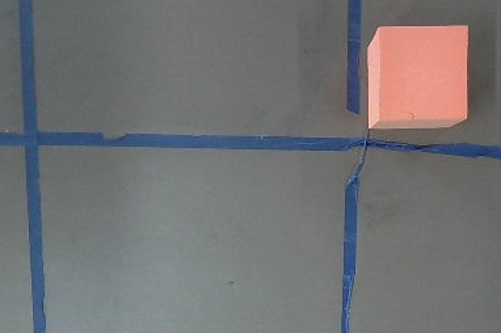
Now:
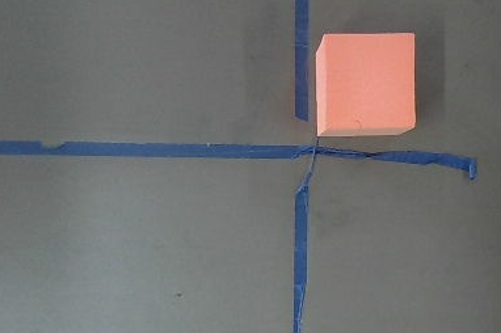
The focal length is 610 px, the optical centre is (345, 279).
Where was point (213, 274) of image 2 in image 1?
[264, 263]
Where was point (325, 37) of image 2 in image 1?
[380, 30]
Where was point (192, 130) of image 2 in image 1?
[246, 123]
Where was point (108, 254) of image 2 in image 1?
[164, 243]
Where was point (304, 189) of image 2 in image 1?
[355, 181]
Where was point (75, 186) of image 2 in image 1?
[134, 177]
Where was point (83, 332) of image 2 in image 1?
[139, 317]
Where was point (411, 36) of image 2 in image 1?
[464, 28]
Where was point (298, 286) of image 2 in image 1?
[347, 276]
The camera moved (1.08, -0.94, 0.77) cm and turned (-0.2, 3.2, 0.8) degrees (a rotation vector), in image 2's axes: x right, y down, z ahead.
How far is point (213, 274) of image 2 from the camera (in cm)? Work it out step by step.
Same point in image 1: (264, 263)
Lens distortion: small
With the camera's turn undone = (264, 263) rotated by (0.2, -3.2, -0.8) degrees = (229, 262)
Disparity in x = 229 - 213 = 16 px
Pixels from centre = 229 - 345 = -116 px
Depth = (focal length · move right - pixels from centre · move ahead) / disparity = (610 · 1.08 - (-116) · 0.77) / 16 = (658.8 - (-89.32)) / 16 = 748.12 / 16 = 46.8 cm
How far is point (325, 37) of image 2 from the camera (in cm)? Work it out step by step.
Same point in image 1: (380, 30)
Lens distortion: small
With the camera's turn undone = (380, 30) rotated by (0.2, -3.2, -0.8) degrees = (342, 28)
Disparity in x = 342 - 325 = 17 px
Pixels from centre = 342 - 345 = -3 px
Depth = (focal length · move right - pixels from centre · move ahead) / disparity = (610 · 1.08 - (-3) · 0.77) / 17 = (658.8 - (-2.31)) / 17 = 661.11 / 17 = 38.9 cm
